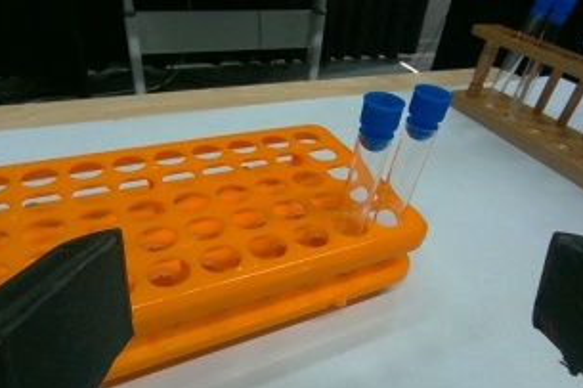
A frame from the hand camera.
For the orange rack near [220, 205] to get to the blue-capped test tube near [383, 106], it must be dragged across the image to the right.
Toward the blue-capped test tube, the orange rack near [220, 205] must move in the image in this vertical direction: up.
